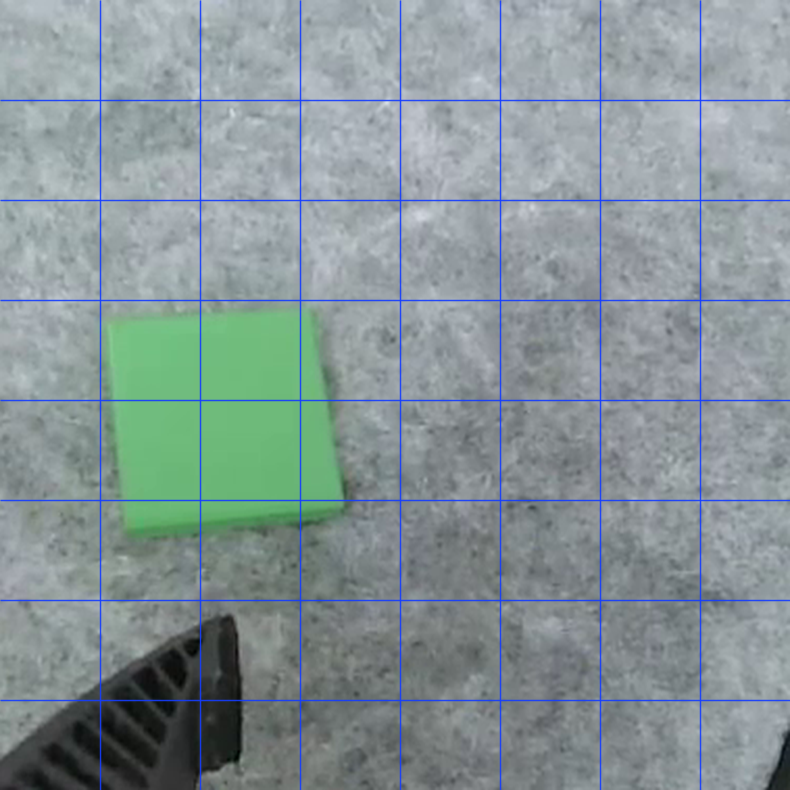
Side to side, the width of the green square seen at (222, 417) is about 3.6 cm.
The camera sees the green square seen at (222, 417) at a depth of 15.6 cm.
